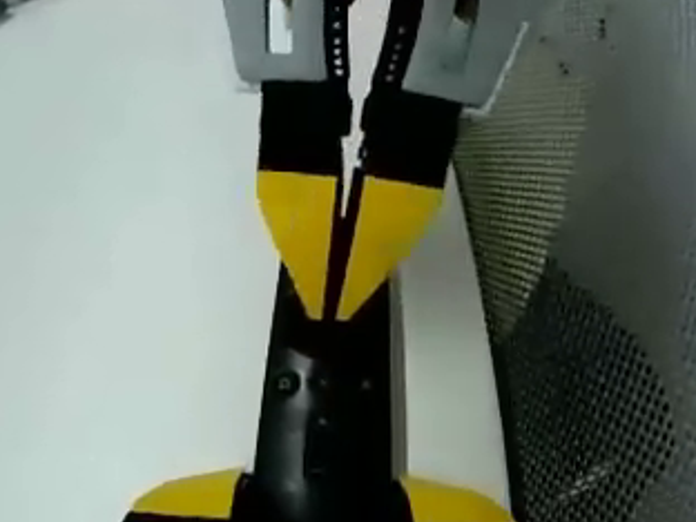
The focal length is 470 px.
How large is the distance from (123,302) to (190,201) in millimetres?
58

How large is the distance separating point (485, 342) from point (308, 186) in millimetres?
85

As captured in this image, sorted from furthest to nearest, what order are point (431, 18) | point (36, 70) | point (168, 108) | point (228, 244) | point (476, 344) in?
point (36, 70)
point (168, 108)
point (228, 244)
point (476, 344)
point (431, 18)

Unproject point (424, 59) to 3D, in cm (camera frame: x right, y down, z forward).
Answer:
(2.1, -5.3, 11.6)

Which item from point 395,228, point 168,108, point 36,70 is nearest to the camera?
point 395,228

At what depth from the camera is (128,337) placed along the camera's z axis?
0.522 ft

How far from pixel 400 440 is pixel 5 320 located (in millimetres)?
162

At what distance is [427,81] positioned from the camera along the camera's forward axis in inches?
4.69

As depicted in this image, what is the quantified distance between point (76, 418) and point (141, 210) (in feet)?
0.326

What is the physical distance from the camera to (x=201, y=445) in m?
0.137

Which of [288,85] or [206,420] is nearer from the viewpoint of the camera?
[288,85]

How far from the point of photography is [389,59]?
122 mm

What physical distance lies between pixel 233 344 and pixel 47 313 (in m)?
0.081

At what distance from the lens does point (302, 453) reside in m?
0.119

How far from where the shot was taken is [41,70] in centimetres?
29.3

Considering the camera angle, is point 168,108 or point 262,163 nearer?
point 262,163

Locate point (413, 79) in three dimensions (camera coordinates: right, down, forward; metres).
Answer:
(0.018, -0.048, 0.119)

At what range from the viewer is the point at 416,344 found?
6.35 inches

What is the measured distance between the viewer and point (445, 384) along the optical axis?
6.00 inches

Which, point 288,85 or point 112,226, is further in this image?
point 112,226

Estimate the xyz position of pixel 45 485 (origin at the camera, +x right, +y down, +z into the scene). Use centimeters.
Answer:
(-9.9, 7.6, 12.1)

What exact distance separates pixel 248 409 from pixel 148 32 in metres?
0.320

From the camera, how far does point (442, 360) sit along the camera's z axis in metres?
0.158
